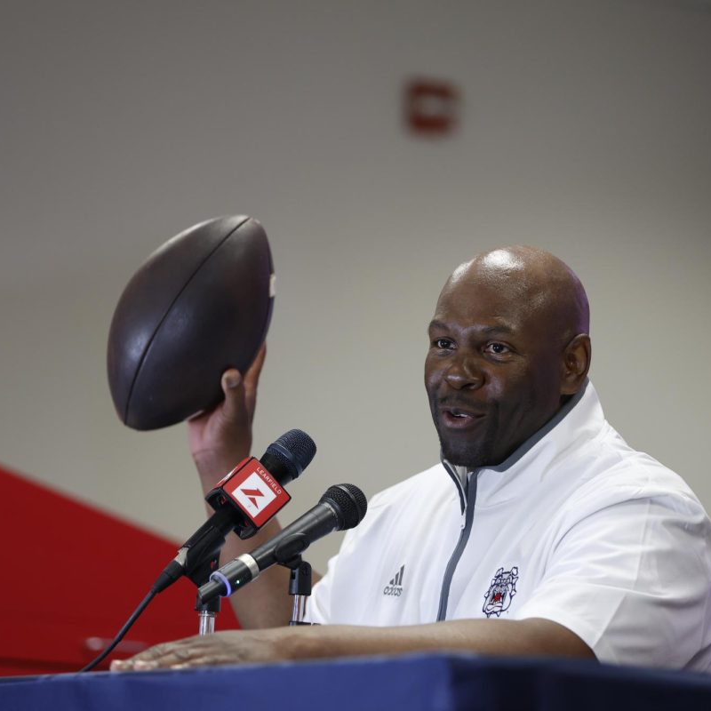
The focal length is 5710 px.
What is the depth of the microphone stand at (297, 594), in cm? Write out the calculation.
Opposite edges: (296, 555), (303, 624)
Actual size parallel to the image plane ≈ 7.1 cm
Size in the image = √((303 - 296)² + (624 - 555)²) = 69 px
Depth = focal length × actual size / size in the image = 5710 × 7.1 / 69 = 587.6 cm
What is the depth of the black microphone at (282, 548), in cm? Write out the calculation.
Opposite edges: (197, 590), (366, 498)
Actual size parallel to the image plane ≈ 19.4 cm
Size in the image = √((366 - 197)² + (590 - 498)²) = 192 px
Depth = focal length × actual size / size in the image = 5710 × 19.4 / 192 = 576.9 cm
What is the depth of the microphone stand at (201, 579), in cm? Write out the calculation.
Opposite edges: (210, 551), (211, 633)
Actual size parallel to the image plane ≈ 8.4 cm
Size in the image = √((211 - 210)² + (633 - 551)²) = 82 px
Depth = focal length × actual size / size in the image = 5710 × 8.4 / 82 = 584.9 cm
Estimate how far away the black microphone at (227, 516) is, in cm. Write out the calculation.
Opposite edges: (303, 431), (154, 595)
Actual size parallel to the image plane ≈ 22.5 cm
Size in the image = √((303 - 154)² + (595 - 431)²) = 222 px
Depth = focal length × actual size / size in the image = 5710 × 22.5 / 222 = 578.7 cm
